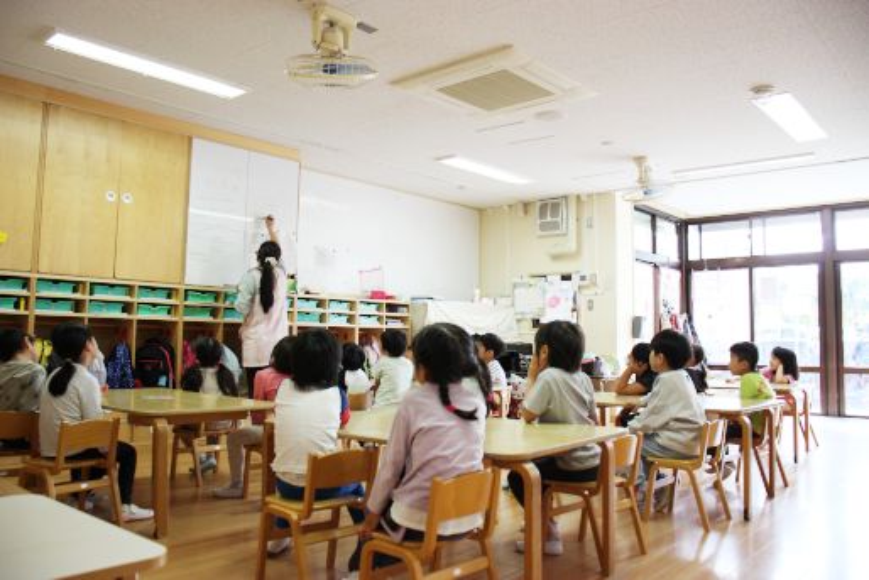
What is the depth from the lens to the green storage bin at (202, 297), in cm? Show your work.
Edge pixels: (184, 295), (217, 298)
Actual size across the view: about 30.6 cm
Apparent size = sqrt((217 - 184)^2 + (298 - 295)^2) = 33 px
Focal length: about 670 px
Depth = focal length * actual size / apparent size = 670 * 30.6 / 33 = 621.3 cm
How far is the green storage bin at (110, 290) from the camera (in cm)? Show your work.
Edge pixels: (89, 288), (130, 290)
Actual size across the view: about 34.2 cm
Apparent size = sqrt((130 - 89)^2 + (290 - 288)^2) = 41 px
Depth = focal length * actual size / apparent size = 670 * 34.2 / 41 = 558.9 cm
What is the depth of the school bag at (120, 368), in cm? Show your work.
Edge pixels: (120, 341), (122, 388)
Actual size across the view: about 39.9 cm
Apparent size = sqrt((122 - 120)^2 + (388 - 341)^2) = 47 px
Depth = focal length * actual size / apparent size = 670 * 39.9 / 47 = 568.8 cm
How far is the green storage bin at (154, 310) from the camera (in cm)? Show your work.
Edge pixels: (136, 309), (173, 310)
Actual size across the view: about 32.7 cm
Apparent size = sqrt((173 - 136)^2 + (310 - 309)^2) = 37 px
Depth = focal length * actual size / apparent size = 670 * 32.7 / 37 = 592.1 cm
